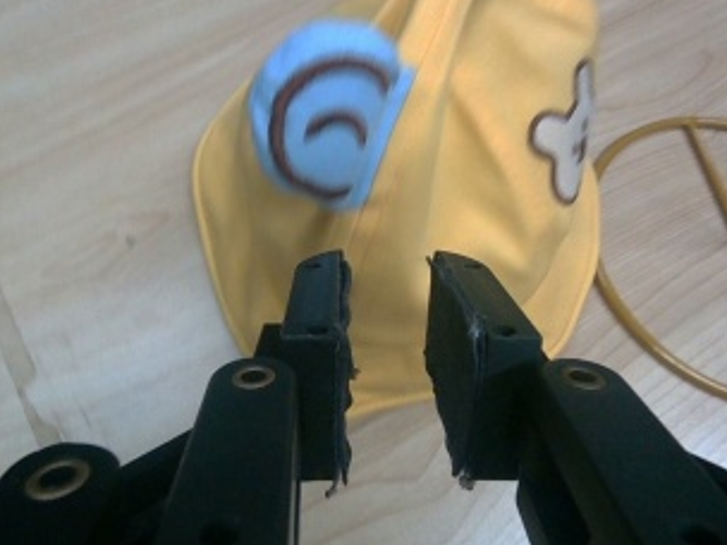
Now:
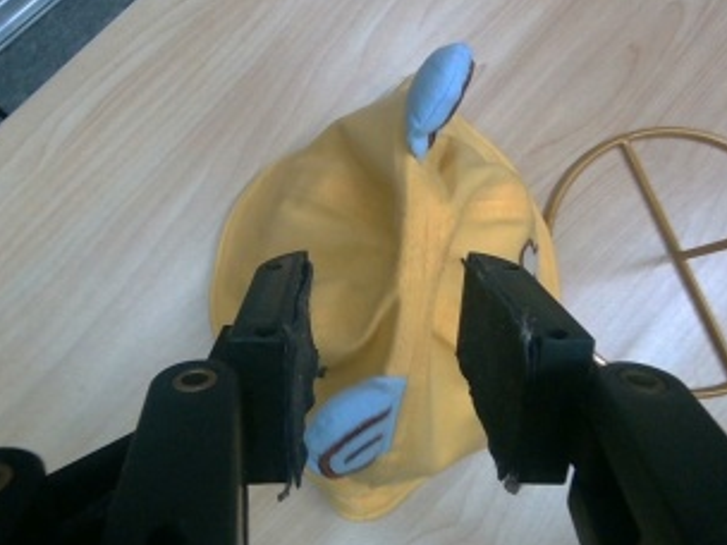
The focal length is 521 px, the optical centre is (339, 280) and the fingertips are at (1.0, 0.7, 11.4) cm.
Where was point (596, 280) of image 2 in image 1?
[642, 247]
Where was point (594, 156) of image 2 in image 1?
[654, 130]
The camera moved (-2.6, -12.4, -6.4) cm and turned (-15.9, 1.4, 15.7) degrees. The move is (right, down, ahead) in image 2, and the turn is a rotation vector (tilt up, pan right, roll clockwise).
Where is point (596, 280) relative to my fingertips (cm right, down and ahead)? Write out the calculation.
Match in image 1: (642, 247)
Lens distortion: small
Corrected for the turn = (642, 247) rotated by (15.9, -1.4, -15.7) degrees = (607, 11)
Shift in y = 11 - 280 = -269 px
Pixels from centre = 11 - 280 = -269 px
Depth = (focal length * move down - pixels from centre * move ahead) / shift = (521 * (-12.4) - (-269) * (-6.4)) / (-269) = (-6460.4 - 1721.6) / (-269) = -8182 / (-269) = 30.4 cm
Right of the camera = (x - centre x) * depth / focal length = (596 - 339) * 30.4 / 521 = 15.0 cm
Down from the camera = (y - centre y) * depth / focal length = (280 - 280) * 30.4 / 521 = 0.0 cm
Offset = (right, down, depth) - fingertips = (15.0, 0.0, 30.4) - (1.0, 0.7, 11.4) = (14.0, -0.7, 19.0) cm
Would closing now pinch that exact spot? no
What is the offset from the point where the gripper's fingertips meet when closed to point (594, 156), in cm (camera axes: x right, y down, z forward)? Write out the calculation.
Match in image 1: (654, 130)
Lens distortion: small
Corrected for the turn = (654, 130) rotated by (15.9, -1.4, -15.7) degrees = (604, -135)
Shift in y = -135 - 156 = -291 px
Pixels from centre = -135 - 280 = -415 px
Depth = (focal length * move down - pixels from centre * move ahead) / shift = (521 * (-12.4) - (-415) * (-6.4)) / (-291) = (-6460.4 - 2656) / (-291) = -9116.4 / (-291) = 31.3 cm
Right of the camera = (x - centre x) * depth / focal length = (594 - 339) * 31.3 / 521 = 15.3 cm
Down from the camera = (y - centre y) * depth / focal length = (156 - 280) * 31.3 / 521 = -7.4 cm
Offset = (right, down, depth) - fingertips = (15.3, -7.4, 31.3) - (1.0, 0.7, 11.4) = (14.3, -8.1, 19.9) cm
Would closing now pinch that exact spot? no
